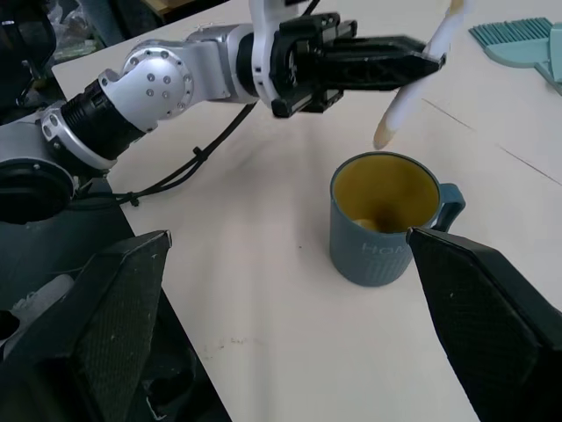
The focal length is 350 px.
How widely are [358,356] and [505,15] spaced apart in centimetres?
60.6

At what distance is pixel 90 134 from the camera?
0.891 ft

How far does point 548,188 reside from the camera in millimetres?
360

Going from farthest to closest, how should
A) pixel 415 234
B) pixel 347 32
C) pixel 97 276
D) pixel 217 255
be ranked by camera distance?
pixel 217 255 → pixel 347 32 → pixel 415 234 → pixel 97 276

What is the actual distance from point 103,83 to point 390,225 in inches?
10.48

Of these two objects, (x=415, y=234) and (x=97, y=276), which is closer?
(x=97, y=276)

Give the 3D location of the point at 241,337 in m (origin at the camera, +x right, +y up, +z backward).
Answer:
(-0.029, -0.112, -0.303)

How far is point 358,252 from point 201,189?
0.690 ft

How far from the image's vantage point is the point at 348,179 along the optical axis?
0.279 metres

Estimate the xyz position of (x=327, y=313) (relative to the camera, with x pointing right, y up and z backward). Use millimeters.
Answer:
(46, -92, -305)

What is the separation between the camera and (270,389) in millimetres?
276

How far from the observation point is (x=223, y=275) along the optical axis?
13.33 inches

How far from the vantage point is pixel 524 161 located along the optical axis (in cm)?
38.5

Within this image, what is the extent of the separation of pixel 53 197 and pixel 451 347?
29.0cm

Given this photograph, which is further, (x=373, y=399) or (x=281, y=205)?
(x=281, y=205)

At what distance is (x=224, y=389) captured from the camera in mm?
279

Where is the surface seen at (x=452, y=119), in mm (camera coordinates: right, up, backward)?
(225, 114, -437)

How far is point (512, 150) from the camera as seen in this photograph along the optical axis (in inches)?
15.60

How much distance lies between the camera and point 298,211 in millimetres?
372

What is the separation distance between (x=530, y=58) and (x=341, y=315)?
47.3cm

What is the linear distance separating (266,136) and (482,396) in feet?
1.310

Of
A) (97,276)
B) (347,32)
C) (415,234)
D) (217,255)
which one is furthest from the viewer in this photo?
(217,255)
